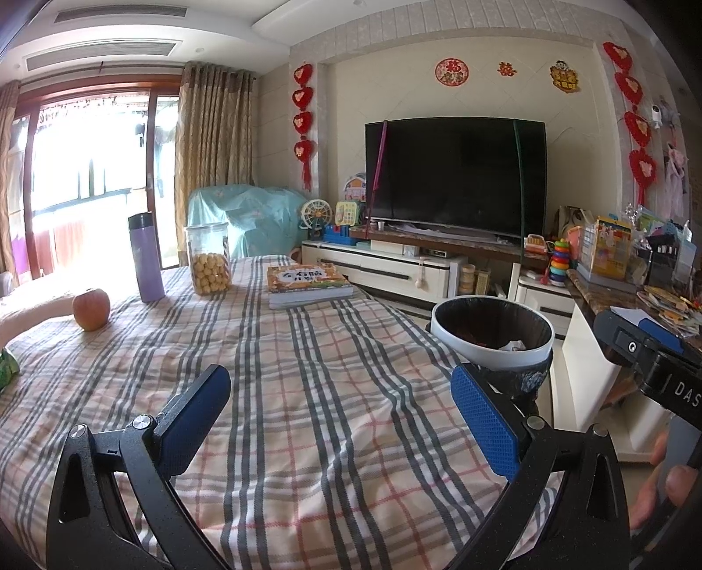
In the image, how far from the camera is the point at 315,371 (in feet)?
0.993

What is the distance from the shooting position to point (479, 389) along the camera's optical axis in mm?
79

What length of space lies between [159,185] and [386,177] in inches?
84.27

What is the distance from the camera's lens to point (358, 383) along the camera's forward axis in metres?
0.287

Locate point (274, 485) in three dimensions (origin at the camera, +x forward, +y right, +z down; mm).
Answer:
(162, -48, 150)

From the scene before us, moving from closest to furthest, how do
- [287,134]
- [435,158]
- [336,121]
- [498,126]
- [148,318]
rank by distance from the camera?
[148,318] → [498,126] → [435,158] → [336,121] → [287,134]

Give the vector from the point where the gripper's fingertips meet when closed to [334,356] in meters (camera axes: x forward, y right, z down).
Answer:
(0.206, -0.004, 0.051)

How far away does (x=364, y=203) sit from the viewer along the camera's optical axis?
192.9cm

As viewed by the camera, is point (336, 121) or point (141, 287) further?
point (336, 121)

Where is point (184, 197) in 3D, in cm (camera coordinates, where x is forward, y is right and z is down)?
(215.8, -144.9, -85.3)

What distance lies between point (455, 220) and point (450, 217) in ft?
0.114

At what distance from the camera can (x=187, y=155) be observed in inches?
81.23

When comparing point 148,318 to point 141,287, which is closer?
point 148,318

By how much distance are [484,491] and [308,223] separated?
209.1cm

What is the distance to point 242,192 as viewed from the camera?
2.289m

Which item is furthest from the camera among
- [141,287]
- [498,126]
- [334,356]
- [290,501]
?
[498,126]

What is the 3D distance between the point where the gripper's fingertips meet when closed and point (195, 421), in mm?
76

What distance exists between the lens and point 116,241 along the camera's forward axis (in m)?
2.764

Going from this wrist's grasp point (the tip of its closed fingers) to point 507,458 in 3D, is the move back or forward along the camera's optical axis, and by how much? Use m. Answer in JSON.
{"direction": "back", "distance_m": 0.078}

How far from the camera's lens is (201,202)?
2.105 m

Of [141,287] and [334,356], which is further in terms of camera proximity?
[141,287]

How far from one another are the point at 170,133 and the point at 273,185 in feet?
4.629

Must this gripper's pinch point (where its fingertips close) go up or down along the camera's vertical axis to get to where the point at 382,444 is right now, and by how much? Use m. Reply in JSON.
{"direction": "down", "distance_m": 0.099}

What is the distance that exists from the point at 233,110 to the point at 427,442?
3.153m

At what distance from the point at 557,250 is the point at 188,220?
282.9 cm

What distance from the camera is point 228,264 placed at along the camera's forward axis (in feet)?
1.858

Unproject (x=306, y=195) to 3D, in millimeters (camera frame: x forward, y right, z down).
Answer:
(2308, -284, -830)
